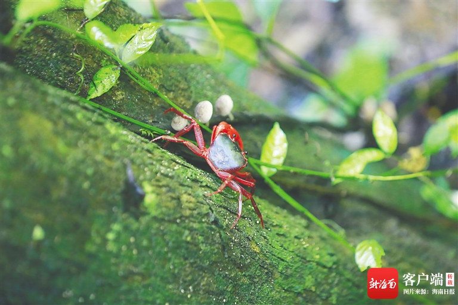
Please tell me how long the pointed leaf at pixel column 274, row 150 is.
2.8 cm.
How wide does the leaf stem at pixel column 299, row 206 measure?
0.3 cm.
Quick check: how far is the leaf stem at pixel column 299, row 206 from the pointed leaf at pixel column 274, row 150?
4.2 cm.
